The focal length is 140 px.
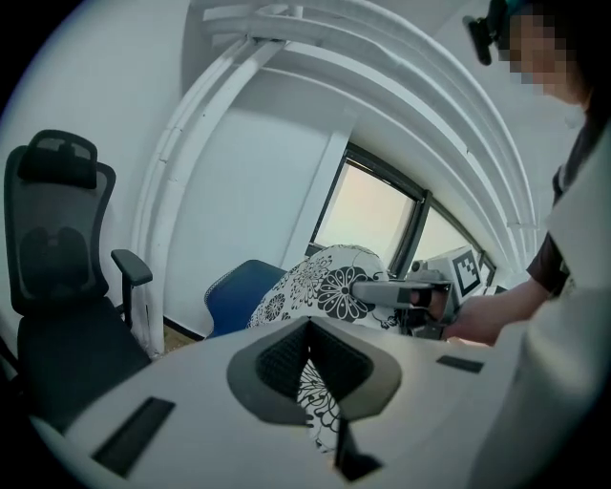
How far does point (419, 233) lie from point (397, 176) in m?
0.535

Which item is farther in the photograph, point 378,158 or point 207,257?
point 378,158

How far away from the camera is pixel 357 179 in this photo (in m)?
1.060

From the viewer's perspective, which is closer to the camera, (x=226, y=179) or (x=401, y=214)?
(x=226, y=179)

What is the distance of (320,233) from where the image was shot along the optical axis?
1.104m

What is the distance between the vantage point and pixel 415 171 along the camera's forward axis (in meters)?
0.929

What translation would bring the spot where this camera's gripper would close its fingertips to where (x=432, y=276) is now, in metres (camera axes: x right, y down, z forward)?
(0.171, -0.008, 0.050)

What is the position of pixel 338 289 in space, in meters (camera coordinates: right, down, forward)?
(0.045, 0.063, 0.188)

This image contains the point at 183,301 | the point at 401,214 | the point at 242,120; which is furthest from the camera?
the point at 401,214

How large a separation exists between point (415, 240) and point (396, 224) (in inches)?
8.54

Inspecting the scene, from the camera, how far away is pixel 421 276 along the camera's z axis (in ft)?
0.595

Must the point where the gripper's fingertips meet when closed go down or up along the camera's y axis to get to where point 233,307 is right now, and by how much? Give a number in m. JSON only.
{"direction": "down", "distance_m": 0.205}

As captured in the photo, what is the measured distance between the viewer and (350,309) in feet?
0.589

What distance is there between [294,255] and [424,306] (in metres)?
0.637

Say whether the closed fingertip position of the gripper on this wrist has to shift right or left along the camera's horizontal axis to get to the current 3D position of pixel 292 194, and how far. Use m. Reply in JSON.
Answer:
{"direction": "left", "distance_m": 0.074}

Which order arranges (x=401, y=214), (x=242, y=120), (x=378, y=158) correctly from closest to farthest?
(x=242, y=120)
(x=378, y=158)
(x=401, y=214)

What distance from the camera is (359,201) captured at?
1094 millimetres

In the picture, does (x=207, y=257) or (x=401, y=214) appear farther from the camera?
(x=401, y=214)

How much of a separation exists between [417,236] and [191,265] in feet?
5.591

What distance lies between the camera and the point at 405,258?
1.110m

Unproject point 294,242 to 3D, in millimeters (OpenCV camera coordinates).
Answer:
(-56, -10, 742)

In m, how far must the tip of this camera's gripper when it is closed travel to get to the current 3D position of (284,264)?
0.655

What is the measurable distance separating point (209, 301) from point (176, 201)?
0.453m

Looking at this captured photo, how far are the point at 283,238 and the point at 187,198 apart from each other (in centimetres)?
60.0

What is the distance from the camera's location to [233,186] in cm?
68.7

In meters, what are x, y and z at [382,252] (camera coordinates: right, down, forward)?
(0.683, 0.076, 1.186)

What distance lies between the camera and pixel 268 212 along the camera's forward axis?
72.5 cm
